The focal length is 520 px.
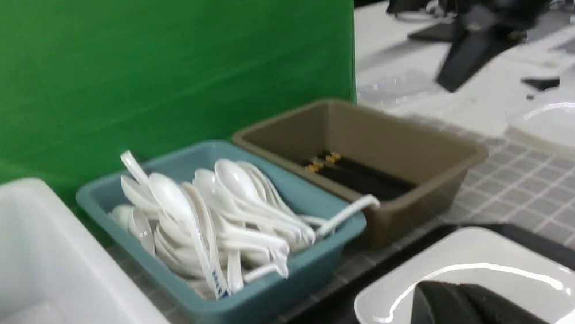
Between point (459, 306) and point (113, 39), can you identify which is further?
point (113, 39)

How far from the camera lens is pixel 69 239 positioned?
0.451 metres

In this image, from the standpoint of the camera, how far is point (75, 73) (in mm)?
595

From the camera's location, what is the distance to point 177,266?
544 mm

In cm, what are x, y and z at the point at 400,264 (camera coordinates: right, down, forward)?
(13.2, 12.0, 61.1)

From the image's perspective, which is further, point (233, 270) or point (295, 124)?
point (295, 124)

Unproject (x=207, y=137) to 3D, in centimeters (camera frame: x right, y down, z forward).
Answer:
(-11.9, -3.6, 75.7)

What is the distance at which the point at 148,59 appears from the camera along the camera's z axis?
653 mm

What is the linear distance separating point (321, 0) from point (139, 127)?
35.4 centimetres

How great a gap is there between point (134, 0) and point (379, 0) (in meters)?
1.521

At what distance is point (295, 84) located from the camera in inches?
33.33

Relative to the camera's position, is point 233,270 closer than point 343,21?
Yes

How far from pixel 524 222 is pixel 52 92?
1.999 ft

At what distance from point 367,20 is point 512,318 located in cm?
168.8

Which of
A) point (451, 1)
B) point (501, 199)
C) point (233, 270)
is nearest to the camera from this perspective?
point (233, 270)

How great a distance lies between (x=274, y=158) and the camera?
70.6cm

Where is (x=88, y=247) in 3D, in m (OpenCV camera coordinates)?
(-0.173, 0.074, 0.439)

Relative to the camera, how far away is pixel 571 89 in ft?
3.607

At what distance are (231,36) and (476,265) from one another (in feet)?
1.430

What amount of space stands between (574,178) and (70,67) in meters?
0.712

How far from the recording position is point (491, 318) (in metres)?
0.097

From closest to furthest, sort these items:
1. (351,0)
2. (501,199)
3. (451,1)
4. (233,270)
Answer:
(233,270), (501,199), (351,0), (451,1)

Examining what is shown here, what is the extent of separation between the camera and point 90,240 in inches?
17.58
